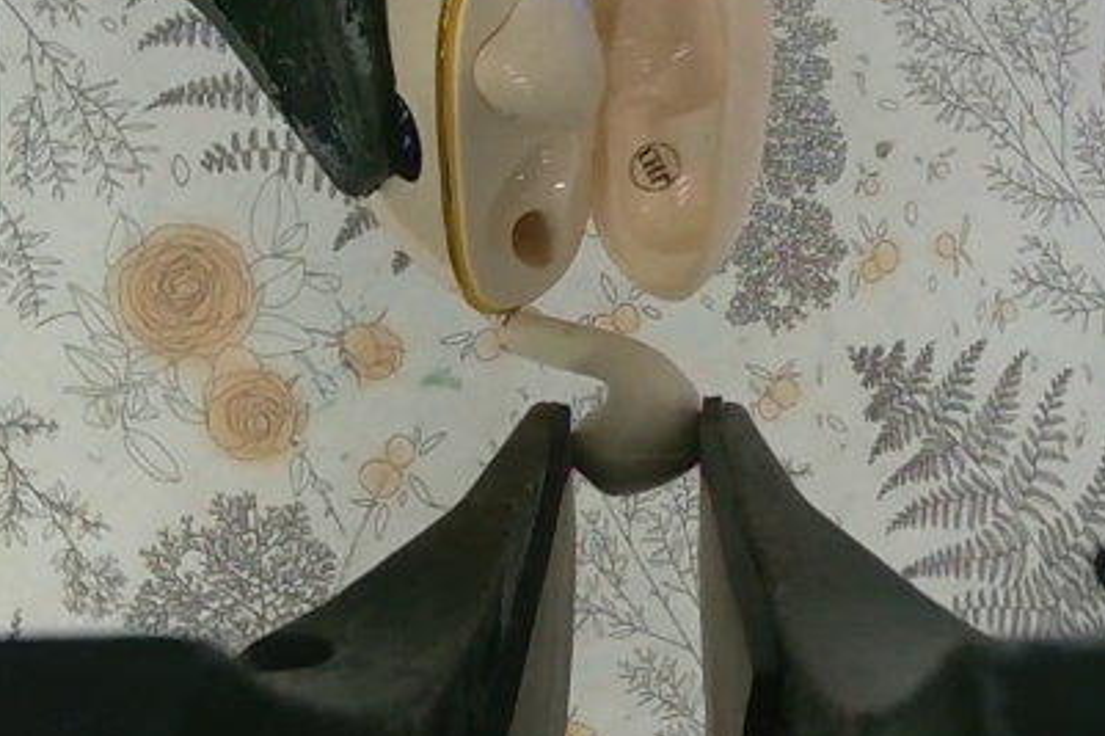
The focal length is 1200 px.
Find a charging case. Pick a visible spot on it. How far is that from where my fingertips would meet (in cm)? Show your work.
Where the fingertips would meet: at (635, 428), depth ≈ 14.9 cm
Charging case: at (585, 62), depth ≈ 13.1 cm
Ahead = object depth - fingertip depth = 13.1 - 14.9 = -1.8 cm
Right of the fingertips ≈ -0.5 cm
Down from the fingertips ≈ -4.2 cm
Straight-line distance = sqrt(ahead^2 + right^2 + down^2) = sqrt((-1.8)^2 + (-0.5)^2 + (-4.2)^2) = 4.6 cm
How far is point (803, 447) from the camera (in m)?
0.405
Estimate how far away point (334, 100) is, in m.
0.137
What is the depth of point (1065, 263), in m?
0.436
